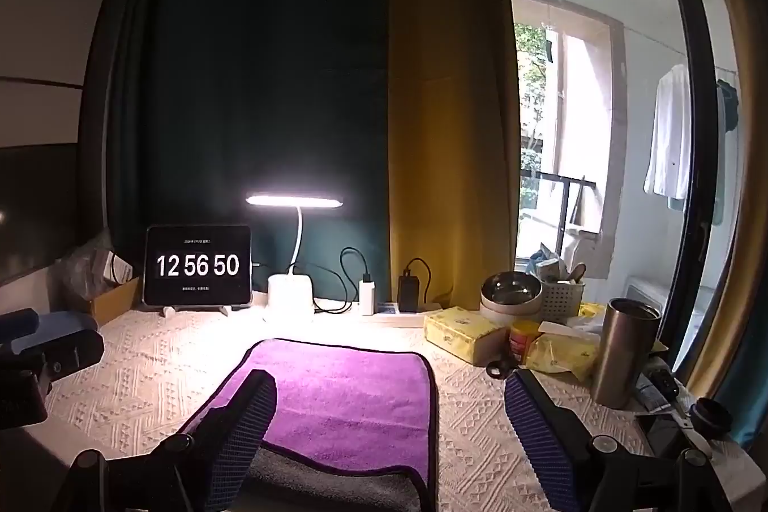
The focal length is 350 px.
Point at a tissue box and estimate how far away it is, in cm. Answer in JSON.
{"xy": [466, 335], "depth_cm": 55.2}
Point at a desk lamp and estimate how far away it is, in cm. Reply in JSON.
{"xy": [289, 291], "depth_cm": 68.5}
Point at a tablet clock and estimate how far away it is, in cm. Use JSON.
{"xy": [195, 263], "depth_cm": 65.9}
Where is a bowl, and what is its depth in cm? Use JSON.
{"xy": [513, 293], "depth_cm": 64.2}
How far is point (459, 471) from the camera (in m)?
0.330
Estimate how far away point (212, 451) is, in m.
0.071
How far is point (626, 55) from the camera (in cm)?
167.4
